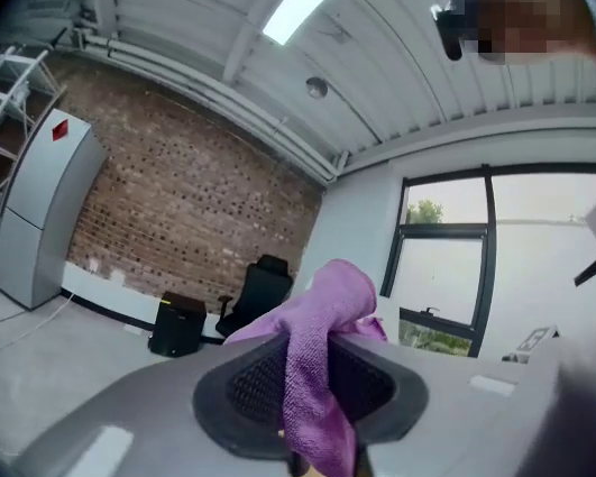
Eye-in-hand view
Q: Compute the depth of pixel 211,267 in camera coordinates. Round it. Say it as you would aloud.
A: one hundred seventy-two centimetres
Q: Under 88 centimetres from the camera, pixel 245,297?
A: no
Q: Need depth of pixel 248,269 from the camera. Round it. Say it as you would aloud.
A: one hundred seventy-four centimetres
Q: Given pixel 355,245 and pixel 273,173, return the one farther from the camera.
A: pixel 273,173
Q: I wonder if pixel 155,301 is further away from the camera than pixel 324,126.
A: no
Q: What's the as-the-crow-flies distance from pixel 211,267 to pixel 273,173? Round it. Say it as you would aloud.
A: one hundred thirty-eight centimetres
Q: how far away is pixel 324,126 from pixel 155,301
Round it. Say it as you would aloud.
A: two hundred seventy-nine centimetres
